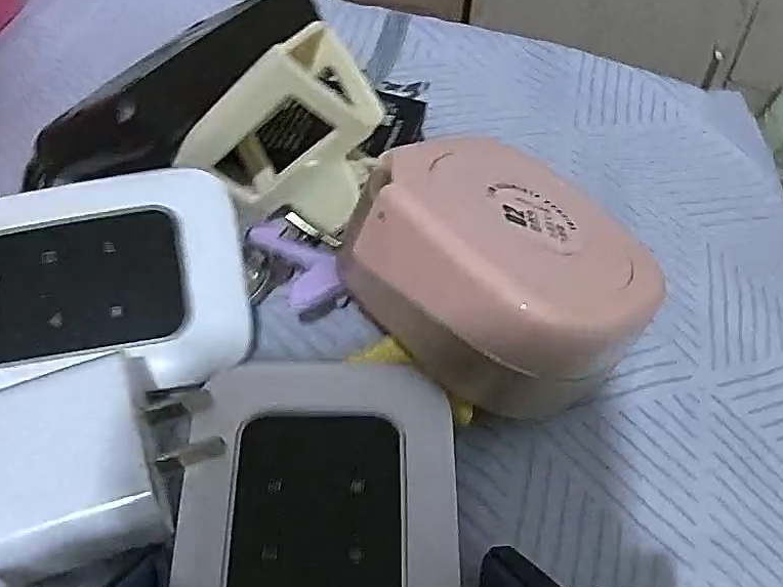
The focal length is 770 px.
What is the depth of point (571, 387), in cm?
15.3
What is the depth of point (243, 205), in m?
0.182
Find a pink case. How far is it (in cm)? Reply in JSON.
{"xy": [510, 287], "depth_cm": 14.4}
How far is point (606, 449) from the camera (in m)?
0.170
